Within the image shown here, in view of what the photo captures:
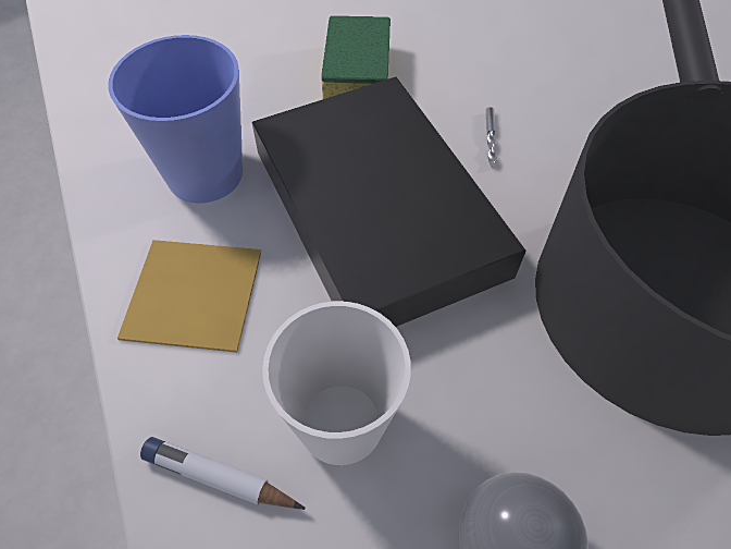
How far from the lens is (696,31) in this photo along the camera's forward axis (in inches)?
16.21

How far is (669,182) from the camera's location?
0.469 meters

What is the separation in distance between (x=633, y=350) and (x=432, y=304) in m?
0.132

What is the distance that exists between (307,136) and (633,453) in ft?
1.057

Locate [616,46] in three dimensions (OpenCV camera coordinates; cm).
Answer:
(24.6, -22.4, 59.7)

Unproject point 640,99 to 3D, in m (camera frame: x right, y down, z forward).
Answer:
(0.176, -0.112, 0.390)

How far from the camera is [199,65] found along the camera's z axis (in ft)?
1.500

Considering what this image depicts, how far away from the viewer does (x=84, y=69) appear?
22.66 inches

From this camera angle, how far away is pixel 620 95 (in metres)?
0.558

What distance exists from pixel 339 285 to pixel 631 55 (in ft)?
1.314

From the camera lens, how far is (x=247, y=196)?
1.605 ft

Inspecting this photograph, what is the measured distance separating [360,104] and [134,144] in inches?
8.01

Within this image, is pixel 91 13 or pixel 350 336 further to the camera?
pixel 91 13

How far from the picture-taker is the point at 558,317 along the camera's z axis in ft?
1.311

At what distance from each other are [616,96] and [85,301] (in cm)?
48.9

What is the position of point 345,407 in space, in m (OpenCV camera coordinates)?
(-0.013, 0.087, 0.388)

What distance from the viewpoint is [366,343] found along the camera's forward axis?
0.351m

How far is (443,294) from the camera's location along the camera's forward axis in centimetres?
41.6

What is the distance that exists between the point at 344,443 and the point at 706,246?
0.328m
